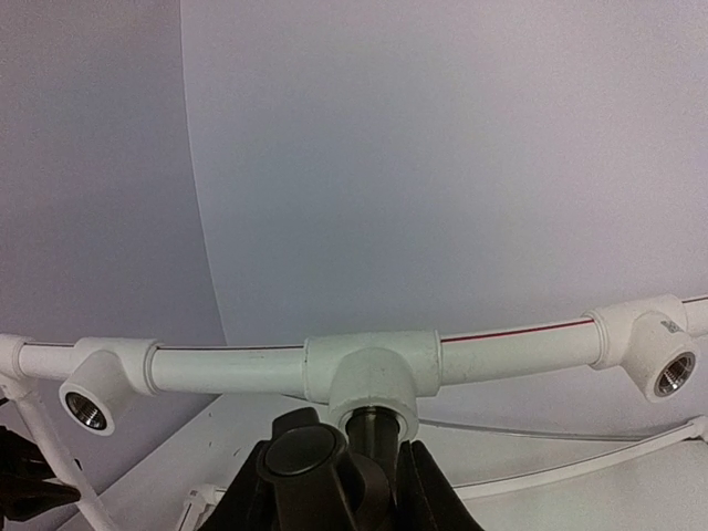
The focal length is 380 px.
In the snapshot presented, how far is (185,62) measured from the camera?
659 mm

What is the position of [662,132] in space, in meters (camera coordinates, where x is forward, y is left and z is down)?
(0.381, -0.442, -0.188)

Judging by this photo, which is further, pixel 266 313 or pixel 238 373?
pixel 266 313

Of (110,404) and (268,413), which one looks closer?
(110,404)

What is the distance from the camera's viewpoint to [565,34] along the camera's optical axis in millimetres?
400

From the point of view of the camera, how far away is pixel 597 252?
474 millimetres

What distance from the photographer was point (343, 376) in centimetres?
15.9

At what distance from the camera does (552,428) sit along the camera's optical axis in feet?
1.89

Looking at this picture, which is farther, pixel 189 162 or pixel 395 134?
pixel 189 162

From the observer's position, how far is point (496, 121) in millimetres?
483

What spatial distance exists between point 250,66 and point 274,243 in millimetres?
333

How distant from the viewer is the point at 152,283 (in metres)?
0.65

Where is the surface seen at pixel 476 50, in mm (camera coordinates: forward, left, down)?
(461, -185, -308)

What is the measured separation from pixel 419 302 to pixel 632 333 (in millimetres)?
463

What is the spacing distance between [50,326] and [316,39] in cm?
62.6

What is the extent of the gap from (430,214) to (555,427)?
0.45 meters

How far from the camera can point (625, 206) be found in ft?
1.43
